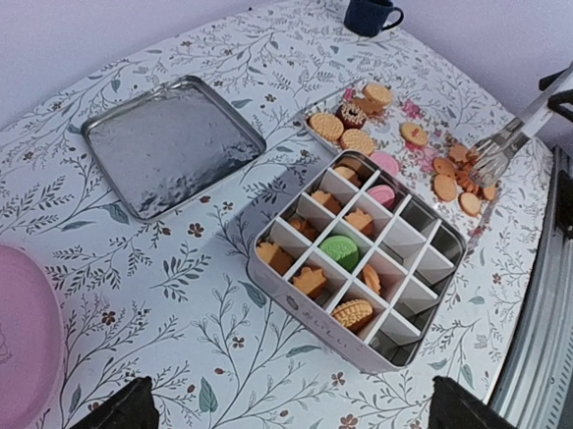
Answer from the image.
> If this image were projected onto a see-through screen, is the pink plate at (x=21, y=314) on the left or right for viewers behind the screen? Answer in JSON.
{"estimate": "right"}
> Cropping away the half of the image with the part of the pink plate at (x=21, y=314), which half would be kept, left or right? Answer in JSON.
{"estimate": "right"}
